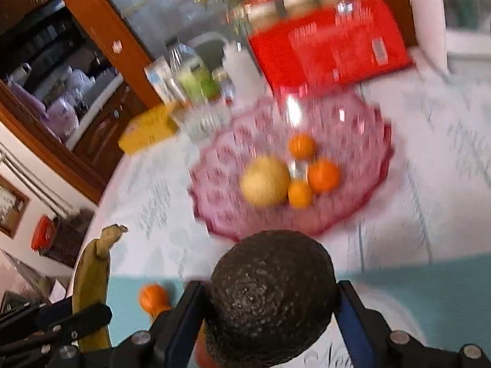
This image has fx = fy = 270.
Suppose a depth-based mist overlay is applied to the picture. Which of the dark avocado or the yellowish fruit near [264, 184] would be hidden more by the mist?
=> the yellowish fruit
First claim: the dark avocado is closer to the camera than the yellowish fruit near [264, 184]. Second claim: the yellowish fruit near [264, 184] is closer to the camera than the dark avocado. Which should be accepted, the second claim or the first claim?
=> the first claim
